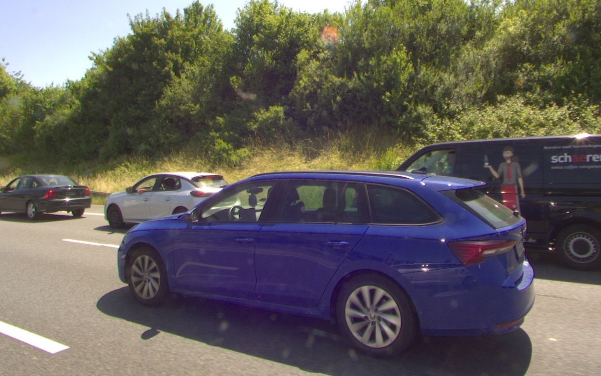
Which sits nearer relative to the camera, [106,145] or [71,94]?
[106,145]

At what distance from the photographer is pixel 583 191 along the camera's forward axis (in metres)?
6.46

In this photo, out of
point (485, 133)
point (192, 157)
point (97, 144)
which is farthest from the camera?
point (97, 144)

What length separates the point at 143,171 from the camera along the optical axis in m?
26.6

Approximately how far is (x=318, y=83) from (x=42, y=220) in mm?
15802

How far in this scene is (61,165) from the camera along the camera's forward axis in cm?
3184

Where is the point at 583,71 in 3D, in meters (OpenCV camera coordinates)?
(11.31, -4.49, 17.80)

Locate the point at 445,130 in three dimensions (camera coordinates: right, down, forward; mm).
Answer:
(6241, -2397, 19134)

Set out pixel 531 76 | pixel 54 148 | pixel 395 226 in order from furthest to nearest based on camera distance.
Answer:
pixel 54 148 → pixel 531 76 → pixel 395 226

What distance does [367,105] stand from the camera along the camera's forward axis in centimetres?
2235

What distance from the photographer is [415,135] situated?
20983mm

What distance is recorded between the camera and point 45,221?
13.3 metres

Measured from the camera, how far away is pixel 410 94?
21.8m

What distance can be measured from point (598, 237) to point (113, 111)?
3073cm

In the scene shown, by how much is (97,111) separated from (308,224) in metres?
32.2

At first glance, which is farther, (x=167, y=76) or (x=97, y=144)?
(x=97, y=144)

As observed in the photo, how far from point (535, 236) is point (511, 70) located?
21.6m

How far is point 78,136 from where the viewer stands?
33.0 m

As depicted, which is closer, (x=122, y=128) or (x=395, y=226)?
(x=395, y=226)

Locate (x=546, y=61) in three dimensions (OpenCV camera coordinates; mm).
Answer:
(11245, -5595, 20316)

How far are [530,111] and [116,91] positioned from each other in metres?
26.6

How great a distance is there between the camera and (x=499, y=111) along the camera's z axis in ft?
57.9

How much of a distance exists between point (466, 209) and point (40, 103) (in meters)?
42.2
